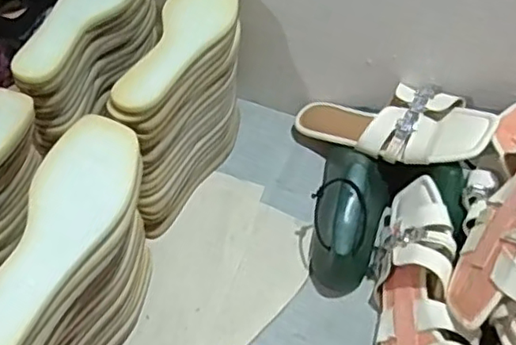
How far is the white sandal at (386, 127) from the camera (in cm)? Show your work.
Endpoints: (305, 106), (486, 147)
Actual size ≈ 22.3 cm
Size in pixels = √((486 - 305)² + (147 - 106)²) = 186 px
Focal length ≈ 600 px
Depth = focal length · actual size / size in pixels = 600 · 22.3 / 186 = 71.9 cm
